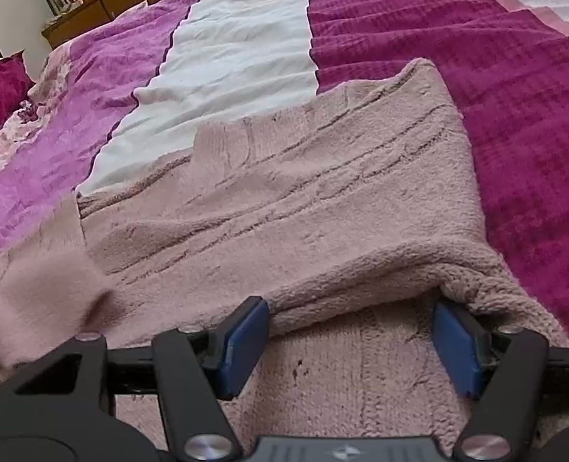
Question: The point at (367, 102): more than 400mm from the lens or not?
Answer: no

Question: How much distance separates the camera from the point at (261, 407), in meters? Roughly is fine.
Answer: 0.15m

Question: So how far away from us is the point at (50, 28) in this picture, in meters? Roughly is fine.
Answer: 2.24m

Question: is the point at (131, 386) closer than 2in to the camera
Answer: no

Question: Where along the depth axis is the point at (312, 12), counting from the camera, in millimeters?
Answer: 579mm

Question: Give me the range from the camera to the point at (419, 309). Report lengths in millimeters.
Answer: 152mm

